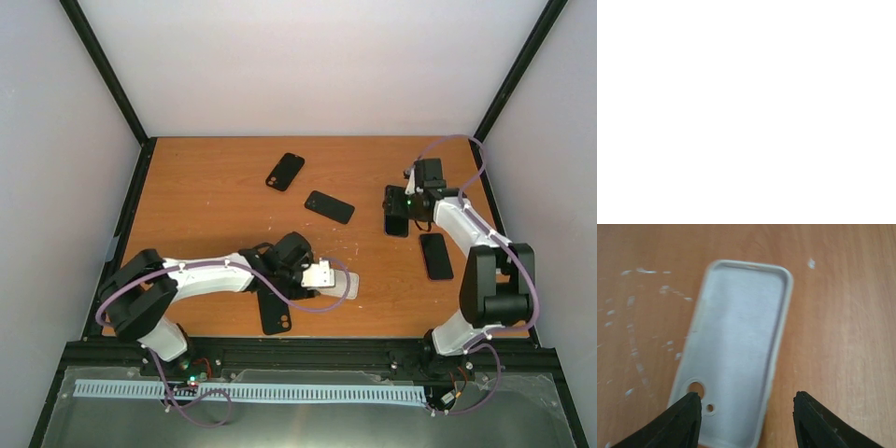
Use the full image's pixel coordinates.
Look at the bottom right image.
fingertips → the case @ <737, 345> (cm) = 6.9
